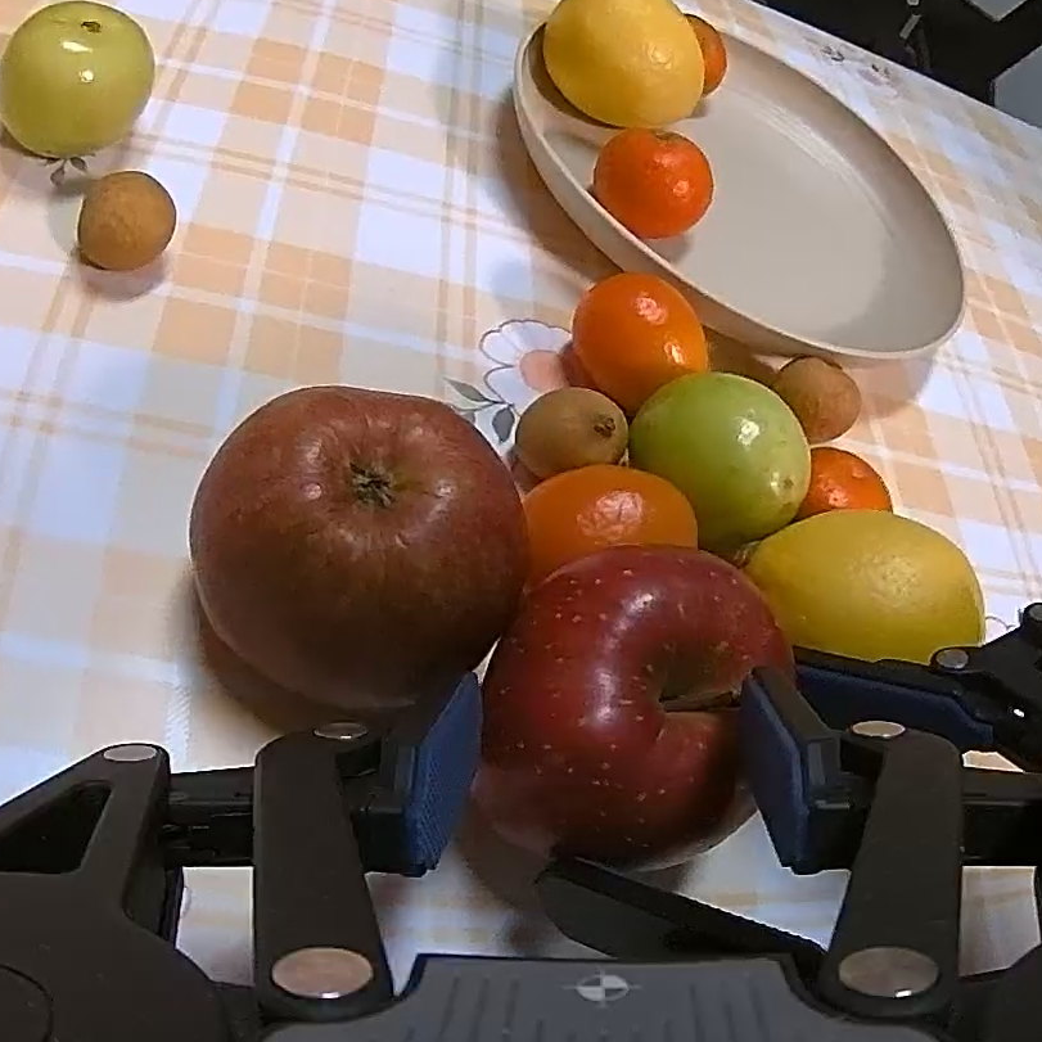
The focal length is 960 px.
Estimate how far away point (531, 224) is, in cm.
31.1
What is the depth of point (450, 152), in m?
0.314
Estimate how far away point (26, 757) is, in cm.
15.8
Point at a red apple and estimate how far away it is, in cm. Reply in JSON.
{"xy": [632, 704], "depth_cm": 15.0}
